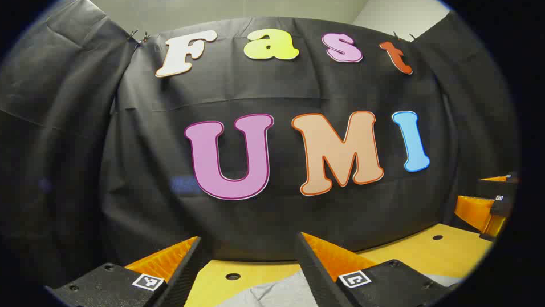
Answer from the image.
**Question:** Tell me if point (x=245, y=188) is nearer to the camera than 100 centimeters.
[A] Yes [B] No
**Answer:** [A]

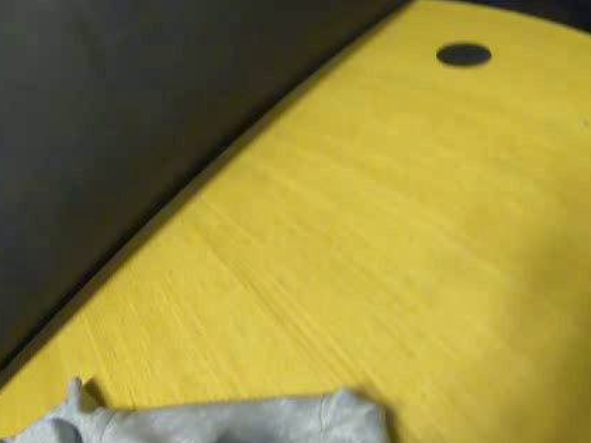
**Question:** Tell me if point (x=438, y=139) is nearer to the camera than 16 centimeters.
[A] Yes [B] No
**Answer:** [B]

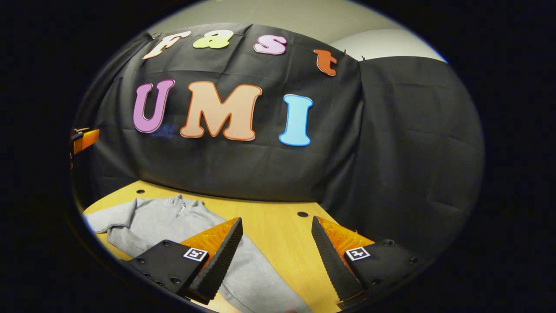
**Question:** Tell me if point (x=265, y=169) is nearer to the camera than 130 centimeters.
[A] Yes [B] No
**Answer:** [A]

